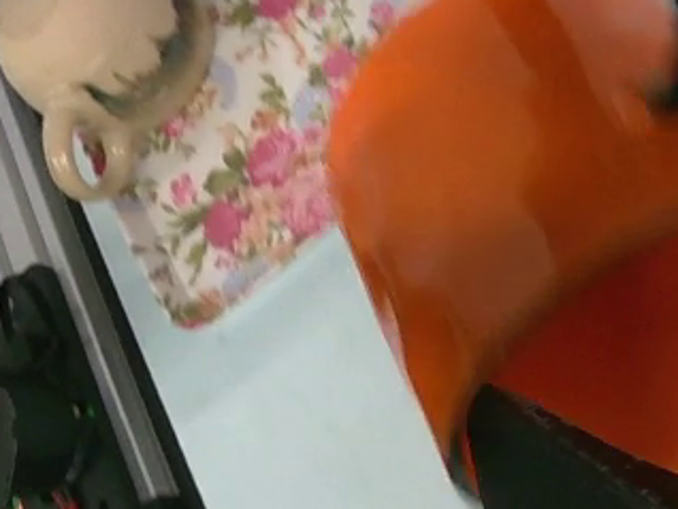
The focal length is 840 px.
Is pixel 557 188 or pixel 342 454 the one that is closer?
pixel 557 188

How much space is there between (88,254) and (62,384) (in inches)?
3.50

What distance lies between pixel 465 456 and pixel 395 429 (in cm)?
20.7

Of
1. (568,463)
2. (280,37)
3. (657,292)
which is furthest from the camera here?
(280,37)

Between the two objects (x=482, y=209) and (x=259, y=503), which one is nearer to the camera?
(x=482, y=209)

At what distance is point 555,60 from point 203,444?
298 mm

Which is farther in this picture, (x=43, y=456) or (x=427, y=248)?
(x=43, y=456)

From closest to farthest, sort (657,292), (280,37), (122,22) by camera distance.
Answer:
(657,292) < (122,22) < (280,37)

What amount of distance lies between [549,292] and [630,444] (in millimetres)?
77

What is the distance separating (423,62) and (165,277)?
0.280 metres

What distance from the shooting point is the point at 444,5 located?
0.166m

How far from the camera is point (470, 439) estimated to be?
0.152 metres

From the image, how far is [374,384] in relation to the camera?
362mm

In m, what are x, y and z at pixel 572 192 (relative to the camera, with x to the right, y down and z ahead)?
(0.035, -0.009, 0.130)

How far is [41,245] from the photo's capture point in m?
0.481

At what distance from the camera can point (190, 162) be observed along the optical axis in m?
0.436

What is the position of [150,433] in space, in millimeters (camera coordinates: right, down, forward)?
(-98, 93, 420)

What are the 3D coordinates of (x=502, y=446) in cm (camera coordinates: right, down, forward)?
(2.6, 3.1, 13.4)

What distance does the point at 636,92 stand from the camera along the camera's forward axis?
0.134 m

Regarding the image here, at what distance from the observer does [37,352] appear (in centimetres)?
44.0

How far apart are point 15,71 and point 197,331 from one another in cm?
15.5

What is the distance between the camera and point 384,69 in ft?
0.556

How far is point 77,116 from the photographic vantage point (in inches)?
15.91
